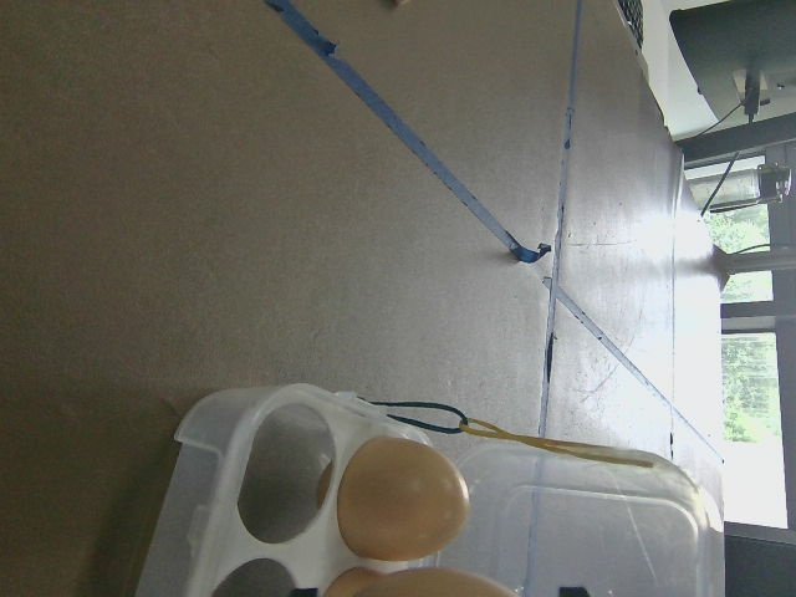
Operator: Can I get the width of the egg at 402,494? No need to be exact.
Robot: approximately 5 centimetres
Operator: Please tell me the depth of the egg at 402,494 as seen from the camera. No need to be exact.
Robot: approximately 20 centimetres
